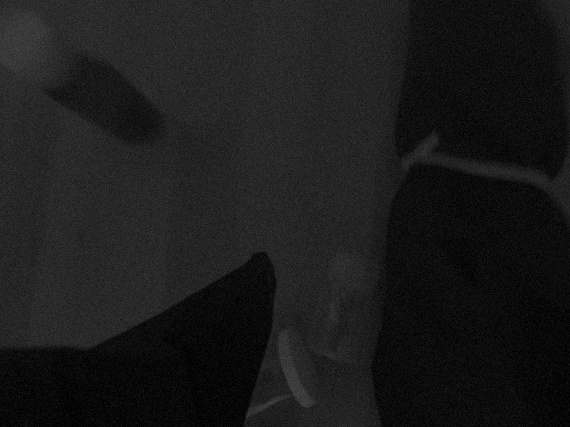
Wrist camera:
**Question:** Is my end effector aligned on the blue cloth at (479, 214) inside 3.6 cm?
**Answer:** no

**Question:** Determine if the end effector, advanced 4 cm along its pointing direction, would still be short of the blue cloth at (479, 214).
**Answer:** yes

